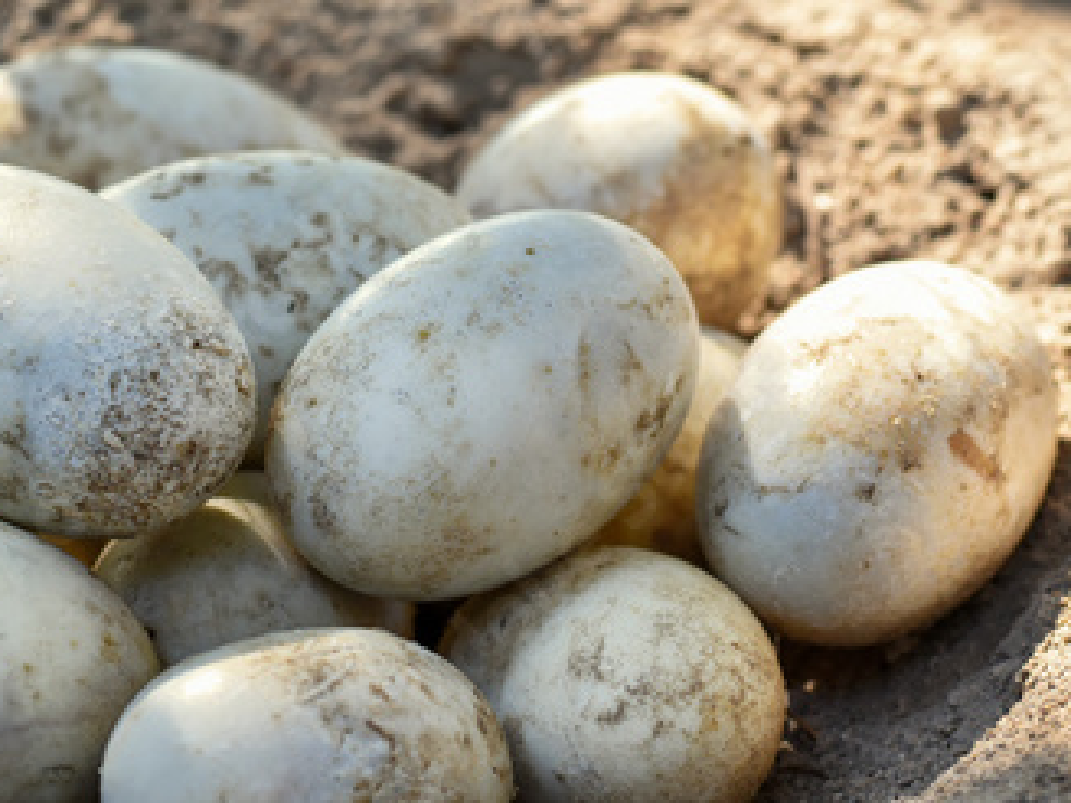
Question: For my lab report, what is the width of the white egg at (481, 406)? Use mm.
Answer: Around 44 mm

Question: What's the range from the camera to the white egg at (481, 406)? Use mm.
Answer: Around 325 mm

Question: How long is the white egg at (481, 406) at its longest point? Use mm.
Answer: Around 62 mm

